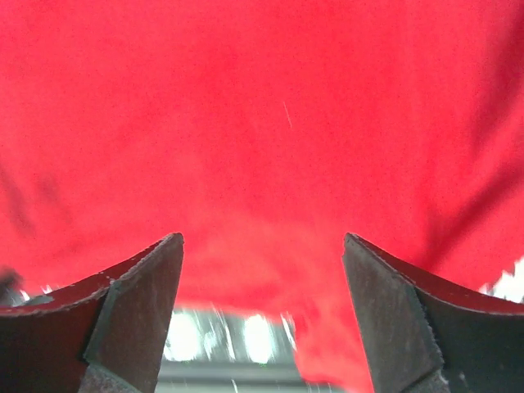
To be level with the red cloth at x=263, y=130, the gripper must still advance 12.8 cm.
